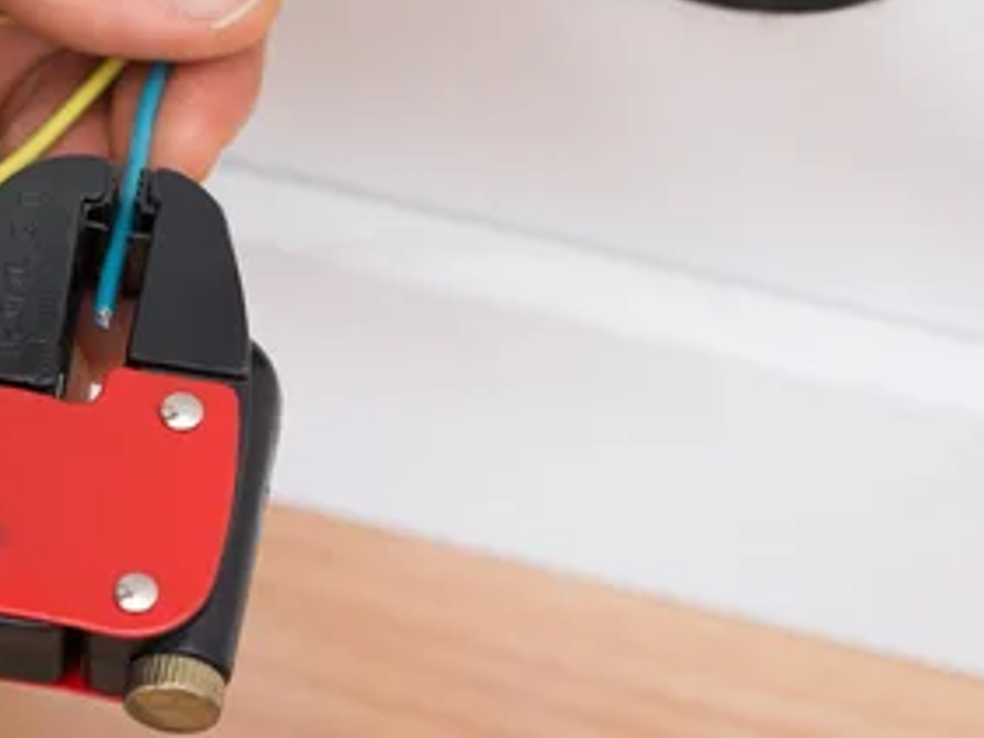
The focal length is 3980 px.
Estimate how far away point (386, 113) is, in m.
0.59
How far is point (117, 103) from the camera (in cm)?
53.6
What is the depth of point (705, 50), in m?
0.55
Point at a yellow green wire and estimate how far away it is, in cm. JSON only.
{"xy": [19, 155], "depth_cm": 52.2}
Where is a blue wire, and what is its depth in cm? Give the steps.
Position in the image: (131, 194)
Edges: (99, 323), (159, 64)
Span in the image = sqrt((159 - 99)**2 + (323 - 64)**2) = 266 px
Physical span ~ 3.5 cm
Distance = focal length * physical span / span in the image = 3980 * 3.5 / 266 = 52.4 cm
